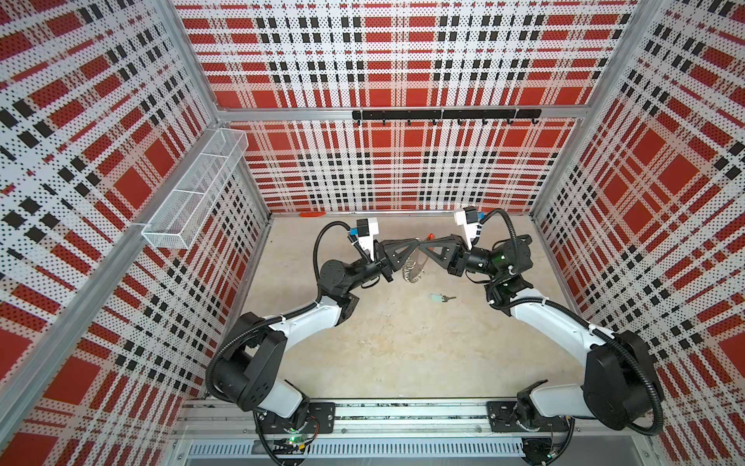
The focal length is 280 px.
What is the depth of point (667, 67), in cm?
68.4
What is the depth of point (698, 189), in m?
0.616
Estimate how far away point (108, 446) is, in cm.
57.0
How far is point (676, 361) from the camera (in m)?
0.665
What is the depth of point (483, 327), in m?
0.920
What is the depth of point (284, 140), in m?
1.018
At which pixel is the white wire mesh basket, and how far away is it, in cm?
(175, 227), 69.3 cm
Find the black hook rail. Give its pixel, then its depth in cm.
(535, 115), 90.9 cm
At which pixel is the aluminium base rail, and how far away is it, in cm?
(369, 432), 73.8 cm
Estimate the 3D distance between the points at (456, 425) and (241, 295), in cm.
82.6
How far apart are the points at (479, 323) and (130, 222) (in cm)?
96.3
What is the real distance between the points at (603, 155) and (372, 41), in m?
0.777
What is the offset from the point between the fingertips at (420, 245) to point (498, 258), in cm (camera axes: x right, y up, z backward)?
15.8, -2.7, 5.9
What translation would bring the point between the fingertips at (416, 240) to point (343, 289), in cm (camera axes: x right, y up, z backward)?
-16.6, -11.0, 2.2
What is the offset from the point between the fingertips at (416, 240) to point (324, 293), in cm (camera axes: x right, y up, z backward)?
-21.0, -11.8, 1.9
